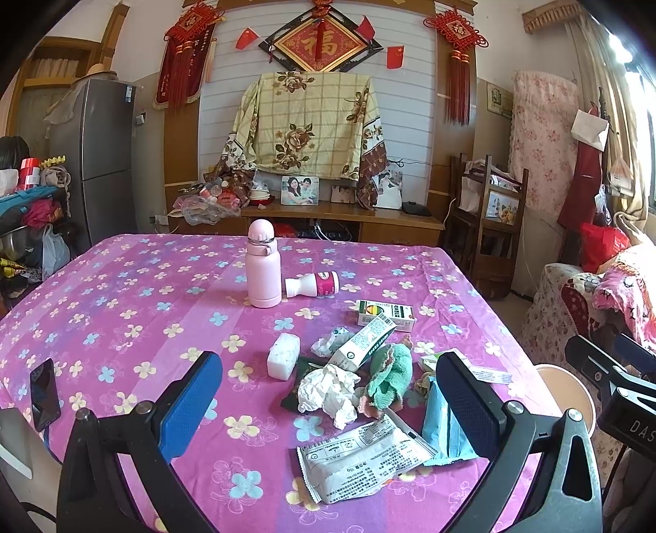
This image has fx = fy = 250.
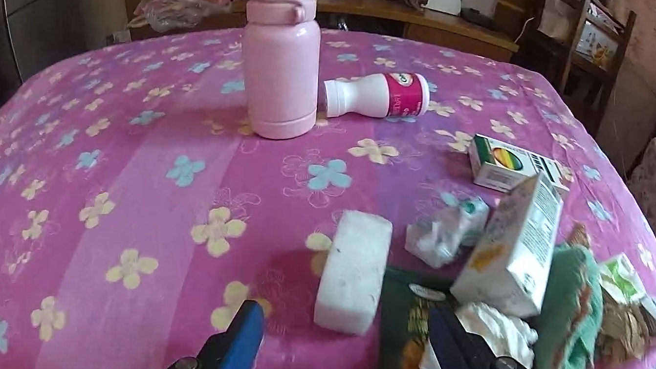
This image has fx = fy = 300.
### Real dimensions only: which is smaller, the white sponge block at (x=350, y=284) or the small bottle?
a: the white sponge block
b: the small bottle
a

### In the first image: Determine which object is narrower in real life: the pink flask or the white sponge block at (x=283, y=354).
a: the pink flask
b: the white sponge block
b

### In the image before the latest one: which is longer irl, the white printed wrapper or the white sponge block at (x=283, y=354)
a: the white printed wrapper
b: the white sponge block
a

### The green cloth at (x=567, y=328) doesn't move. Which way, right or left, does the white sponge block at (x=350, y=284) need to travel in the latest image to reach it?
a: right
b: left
a

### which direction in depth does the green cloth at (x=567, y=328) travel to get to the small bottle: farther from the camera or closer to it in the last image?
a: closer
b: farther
b

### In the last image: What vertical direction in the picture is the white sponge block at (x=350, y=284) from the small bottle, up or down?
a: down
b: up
a

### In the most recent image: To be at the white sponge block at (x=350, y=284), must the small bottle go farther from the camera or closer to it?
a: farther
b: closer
b

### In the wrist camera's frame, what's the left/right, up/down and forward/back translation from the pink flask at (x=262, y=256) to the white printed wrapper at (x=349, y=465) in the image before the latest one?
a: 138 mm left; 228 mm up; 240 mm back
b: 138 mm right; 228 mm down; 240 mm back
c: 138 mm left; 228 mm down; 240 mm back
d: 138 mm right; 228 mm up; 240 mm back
b

